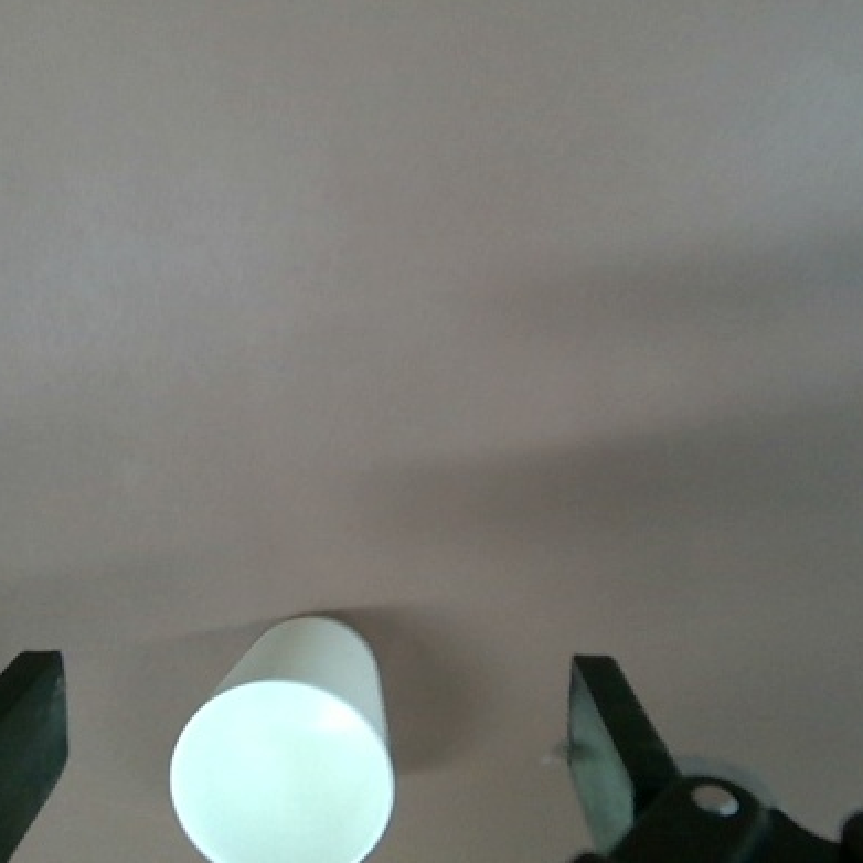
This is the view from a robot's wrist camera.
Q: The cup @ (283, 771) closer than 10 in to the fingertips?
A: yep
